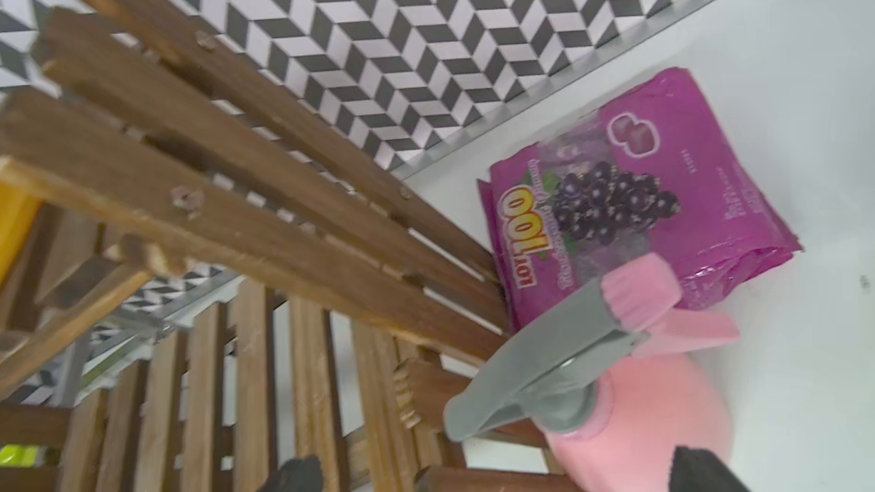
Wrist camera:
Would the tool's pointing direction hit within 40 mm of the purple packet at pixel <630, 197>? Nope
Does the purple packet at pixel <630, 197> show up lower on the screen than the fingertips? Nope
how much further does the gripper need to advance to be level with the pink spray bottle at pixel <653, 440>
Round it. Approx. 7 cm
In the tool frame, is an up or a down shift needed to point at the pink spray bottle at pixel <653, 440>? Down
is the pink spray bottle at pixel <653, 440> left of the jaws Nope
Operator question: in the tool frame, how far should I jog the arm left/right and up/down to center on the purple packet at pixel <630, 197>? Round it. 10 cm right, 4 cm down
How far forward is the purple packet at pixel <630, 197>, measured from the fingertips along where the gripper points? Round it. Approx. 20 cm
